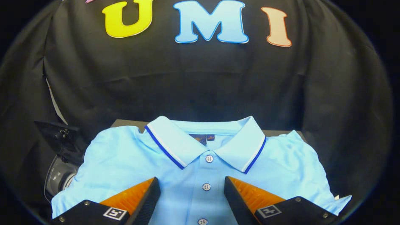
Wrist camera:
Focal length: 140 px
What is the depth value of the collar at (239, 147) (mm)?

169 mm

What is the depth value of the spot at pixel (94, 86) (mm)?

628 mm

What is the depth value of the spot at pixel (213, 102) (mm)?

763 mm

